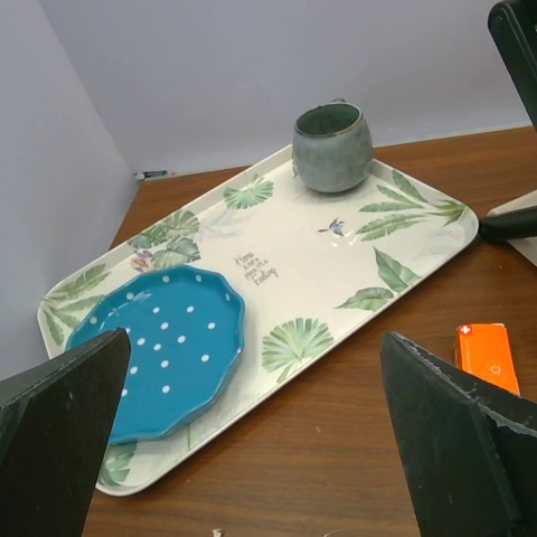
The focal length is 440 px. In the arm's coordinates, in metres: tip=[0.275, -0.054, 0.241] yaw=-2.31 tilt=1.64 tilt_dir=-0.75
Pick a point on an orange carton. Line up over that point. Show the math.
Orange carton: at (484, 357)
Going straight down, the gripper lands at: (339, 531)
Offset right in the image ≈ 0.126 m
Offset up in the image ≈ 0.100 m
Image right, in the arm's axes = (cos(yaw), sin(yaw)) = (cos(-2.31), sin(-2.31)) = (-0.674, -0.739)
Image up, in the arm's axes = (-sin(yaw), cos(yaw)) = (0.739, -0.674)
Move = offset right × image right + offset up × image up = 0.126 × (-0.674, -0.739) + 0.100 × (0.739, -0.674) = (-0.011, -0.161) m
Goal = tip + move = (0.275, -0.054) + (-0.011, -0.161) = (0.264, -0.215) m
Distance to move = √((-0.011)² + (-0.161)²) = 0.161 m
Already lined up (within 0.02 m)? 0.161 ≥ 0.02, so no
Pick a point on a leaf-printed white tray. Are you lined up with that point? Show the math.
Leaf-printed white tray: at (316, 262)
Going straight down, the gripper lands at: (339, 531)
Offset right in the image ≈ 0.003 m
Offset up in the image ≈ 0.258 m
Image right, in the arm's axes = (cos(yaw), sin(yaw)) = (cos(-2.31), sin(-2.31)) = (-0.674, -0.739)
Image up, in the arm's axes = (-sin(yaw), cos(yaw)) = (0.739, -0.674)
Move = offset right × image right + offset up × image up = 0.003 × (-0.674, -0.739) + 0.258 × (0.739, -0.674) = (0.189, -0.176) m
Goal = tip + move = (0.275, -0.054) + (0.189, -0.176) = (0.464, -0.230) m
Distance to move = √(0.189² + (-0.176)²) = 0.258 m
Lined up (within 0.02 m)? 0.258 ≥ 0.02, so no
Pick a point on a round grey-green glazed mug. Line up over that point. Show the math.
Round grey-green glazed mug: at (332, 139)
Going straight down, the gripper lands at: (339, 531)
Offset right in the image ≈ 0.043 m
Offset up in the image ≈ 0.359 m
Image right, in the arm's axes = (cos(yaw), sin(yaw)) = (cos(-2.31), sin(-2.31)) = (-0.674, -0.739)
Image up, in the arm's axes = (-sin(yaw), cos(yaw)) = (0.739, -0.674)
Move = offset right × image right + offset up × image up = 0.043 × (-0.674, -0.739) + 0.359 × (0.739, -0.674) = (0.236, -0.274) m
Goal = tip + move = (0.275, -0.054) + (0.236, -0.274) = (0.511, -0.328) m
Distance to move = √(0.236² + (-0.274)²) = 0.362 m
Already lined up (within 0.02 m)? 0.362 ≥ 0.02, so no
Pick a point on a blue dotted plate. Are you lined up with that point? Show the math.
Blue dotted plate: at (181, 313)
Going straight down, the gripper lands at: (339, 531)
Offset right in the image ≈ -0.139 m
Offset up in the image ≈ 0.205 m
Image right, in the arm's axes = (cos(yaw), sin(yaw)) = (cos(-2.31), sin(-2.31)) = (-0.674, -0.739)
Image up, in the arm's axes = (-sin(yaw), cos(yaw)) = (0.739, -0.674)
Move = offset right × image right + offset up × image up = -0.139 × (-0.674, -0.739) + 0.205 × (0.739, -0.674) = (0.245, -0.035) m
Goal = tip + move = (0.275, -0.054) + (0.245, -0.035) = (0.520, -0.089) m
Distance to move = √(0.245² + (-0.035)²) = 0.247 m
Lined up (within 0.02 m)? 0.247 ≥ 0.02, so no
